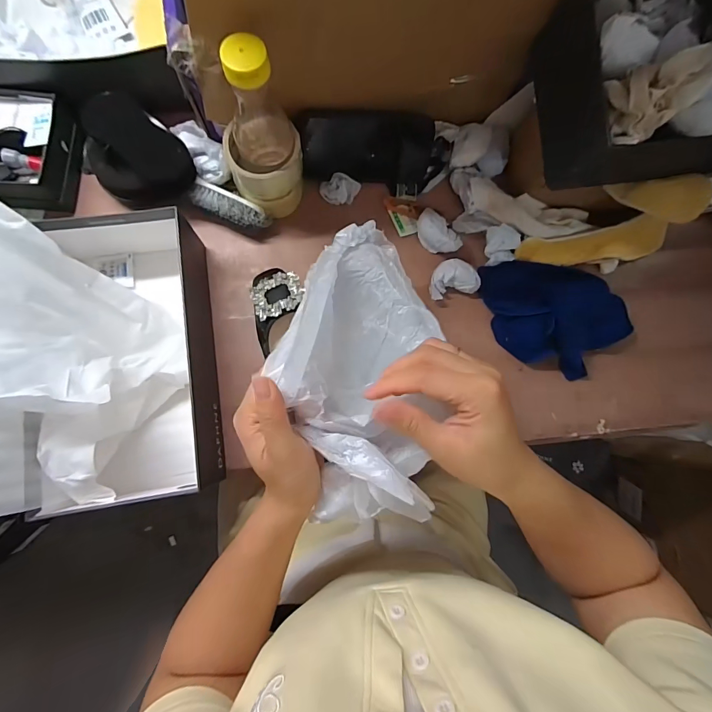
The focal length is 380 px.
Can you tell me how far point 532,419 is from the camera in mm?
481

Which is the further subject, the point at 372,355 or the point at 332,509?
the point at 372,355

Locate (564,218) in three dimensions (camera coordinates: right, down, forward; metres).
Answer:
(0.268, -0.177, 0.488)

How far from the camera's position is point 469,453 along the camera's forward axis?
0.234m

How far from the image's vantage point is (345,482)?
0.278 m

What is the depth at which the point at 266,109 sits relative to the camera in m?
0.382

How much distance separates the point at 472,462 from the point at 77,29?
74.1 cm

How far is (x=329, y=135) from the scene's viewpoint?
2.015 ft

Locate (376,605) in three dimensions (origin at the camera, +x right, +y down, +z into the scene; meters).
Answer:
(0.016, 0.196, 0.298)

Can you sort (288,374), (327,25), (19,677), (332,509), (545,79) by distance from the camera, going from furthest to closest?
(19,677) > (545,79) > (327,25) > (332,509) > (288,374)

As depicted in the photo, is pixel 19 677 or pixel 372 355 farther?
pixel 19 677

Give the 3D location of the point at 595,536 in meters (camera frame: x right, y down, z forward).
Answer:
(0.182, 0.137, 0.288)

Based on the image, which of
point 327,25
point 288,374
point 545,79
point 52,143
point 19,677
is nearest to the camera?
point 288,374

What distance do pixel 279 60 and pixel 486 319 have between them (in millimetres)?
363

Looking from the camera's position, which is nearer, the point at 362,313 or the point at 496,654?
the point at 496,654

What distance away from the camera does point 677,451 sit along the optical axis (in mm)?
906

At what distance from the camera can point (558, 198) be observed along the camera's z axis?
50.2 cm

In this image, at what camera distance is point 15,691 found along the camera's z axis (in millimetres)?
1018

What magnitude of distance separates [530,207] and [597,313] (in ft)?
0.524

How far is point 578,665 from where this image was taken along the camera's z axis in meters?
0.231

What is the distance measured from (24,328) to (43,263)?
0.060 m

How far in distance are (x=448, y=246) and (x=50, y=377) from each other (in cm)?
44.5

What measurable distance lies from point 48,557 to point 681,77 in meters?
1.564
